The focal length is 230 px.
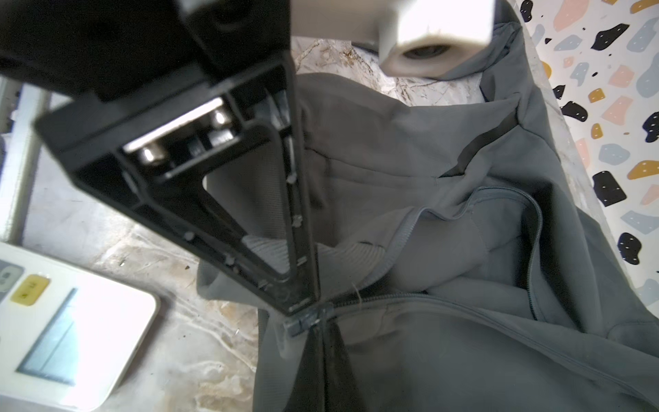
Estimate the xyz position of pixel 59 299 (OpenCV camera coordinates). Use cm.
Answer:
(-13.8, 4.6, 12.0)

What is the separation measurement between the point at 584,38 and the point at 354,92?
54.5 centimetres

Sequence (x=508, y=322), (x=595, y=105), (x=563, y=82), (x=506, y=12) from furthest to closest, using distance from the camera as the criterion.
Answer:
(x=563, y=82) > (x=595, y=105) > (x=506, y=12) > (x=508, y=322)

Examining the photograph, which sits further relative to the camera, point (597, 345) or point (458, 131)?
point (458, 131)

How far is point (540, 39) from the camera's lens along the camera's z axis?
496mm

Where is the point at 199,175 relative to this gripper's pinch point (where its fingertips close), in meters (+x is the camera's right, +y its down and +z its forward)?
(-0.038, -0.059, -0.022)

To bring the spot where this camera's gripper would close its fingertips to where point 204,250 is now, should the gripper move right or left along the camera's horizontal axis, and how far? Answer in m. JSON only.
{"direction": "left", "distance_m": 0.037}

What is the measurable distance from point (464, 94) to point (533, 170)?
13.8 centimetres

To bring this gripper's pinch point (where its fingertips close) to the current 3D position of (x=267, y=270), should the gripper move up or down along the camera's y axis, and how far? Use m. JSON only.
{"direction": "up", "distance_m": 0.028}

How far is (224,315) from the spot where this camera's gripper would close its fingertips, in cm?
9.5

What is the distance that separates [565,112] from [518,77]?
25.9 cm

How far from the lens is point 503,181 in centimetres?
28.1

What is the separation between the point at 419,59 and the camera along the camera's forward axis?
0.284 feet

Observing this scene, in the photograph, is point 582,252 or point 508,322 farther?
point 582,252

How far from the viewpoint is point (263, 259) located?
8.5cm

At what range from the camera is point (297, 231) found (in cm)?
7.9

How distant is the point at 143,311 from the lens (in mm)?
130

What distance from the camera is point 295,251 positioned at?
8.1cm

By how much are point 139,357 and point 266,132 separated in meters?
0.157

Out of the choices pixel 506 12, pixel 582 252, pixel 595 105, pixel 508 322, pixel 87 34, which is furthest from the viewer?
pixel 595 105

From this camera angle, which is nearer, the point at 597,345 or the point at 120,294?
the point at 120,294

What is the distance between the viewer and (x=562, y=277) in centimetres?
22.8

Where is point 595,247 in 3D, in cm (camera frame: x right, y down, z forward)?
(31.5, 4.7, 26.8)

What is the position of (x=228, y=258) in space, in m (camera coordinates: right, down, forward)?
(-0.032, 0.017, 0.077)

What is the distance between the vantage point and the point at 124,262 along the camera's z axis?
0.478 ft

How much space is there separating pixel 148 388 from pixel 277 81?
176 mm

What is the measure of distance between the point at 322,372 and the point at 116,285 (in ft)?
0.430
